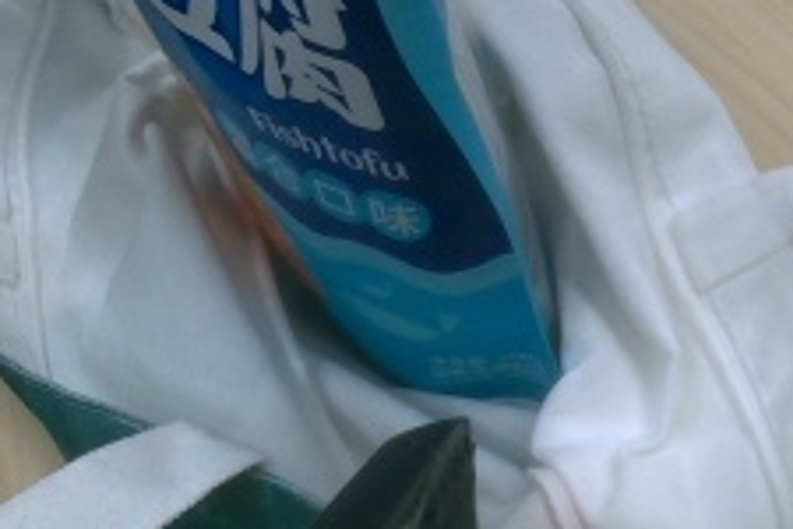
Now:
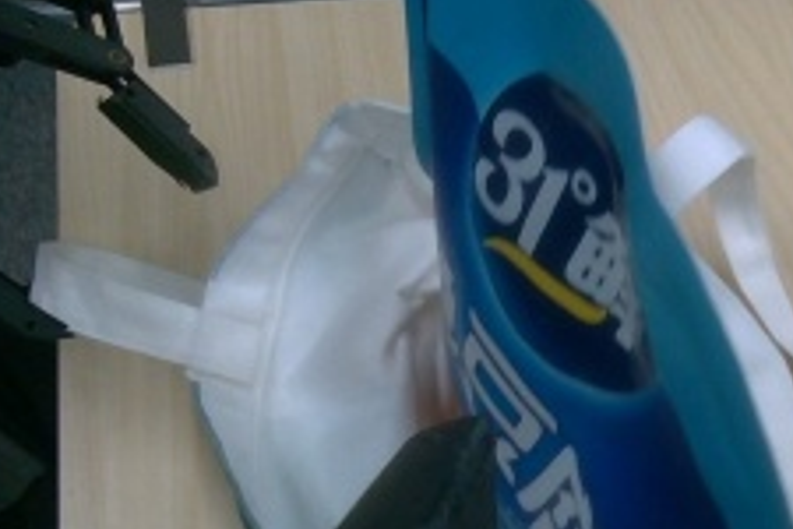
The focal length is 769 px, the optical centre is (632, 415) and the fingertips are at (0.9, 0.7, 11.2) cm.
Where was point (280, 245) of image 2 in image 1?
[0, 120]
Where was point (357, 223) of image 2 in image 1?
[79, 64]
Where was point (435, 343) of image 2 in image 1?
[206, 145]
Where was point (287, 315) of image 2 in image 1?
[41, 203]
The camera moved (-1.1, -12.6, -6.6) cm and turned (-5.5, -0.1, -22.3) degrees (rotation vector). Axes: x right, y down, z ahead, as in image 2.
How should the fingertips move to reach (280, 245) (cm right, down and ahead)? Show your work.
In image 1: (0, 120)
Lens distortion: small
Corrected for the turn = (0, 120) rotated by (5.5, 0.1, 22.3) degrees = (148, -201)
Disparity in y = -201 - 245 = -446 px
Pixels from centre = -201 - 415 = -616 px
Depth = (focal length * move down - pixels from centre * move ahead) / disparity = (769 * (-12.6) - (-616) * (-6.6)) / (-446) = (-9689.4 - 4065.6) / (-446) = -13755 / (-446) = 30.8 cm
Right of the camera: about -14.3 cm
Down from the camera: about -6.9 cm
Offset = (right, down, depth) - fingertips = (-14.3, -6.9, 30.8) - (0.9, 0.7, 11.2) = (-15.2, -7.6, 19.6) cm
Between the fingers? no
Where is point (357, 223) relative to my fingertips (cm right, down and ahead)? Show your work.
In image 1: (79, 64)
Lens distortion: small
Corrected for the turn = (79, 64) rotated by (5.5, 0.1, 22.3) degrees = (246, -227)
Disparity in y = -227 - 223 = -450 px
Pixels from centre = -227 - 415 = -642 px
Depth = (focal length * move down - pixels from centre * move ahead) / disparity = (769 * (-12.6) - (-642) * (-6.6)) / (-450) = (-9689.4 - 4237.2) / (-450) = -13926.6 / (-450) = 30.9 cm
Right of the camera = (x - centre x) * depth / focal length = (357 - 632) * 30.9 / 769 = -11.1 cm
Down from the camera = (y - centre y) * depth / focal length = (223 - 415) * 30.9 / 769 = -7.7 cm
Offset = (right, down, depth) - fingertips = (-11.1, -7.7, 30.9) - (0.9, 0.7, 11.2) = (-12.0, -8.4, 19.7) cm
Between the fingers? no
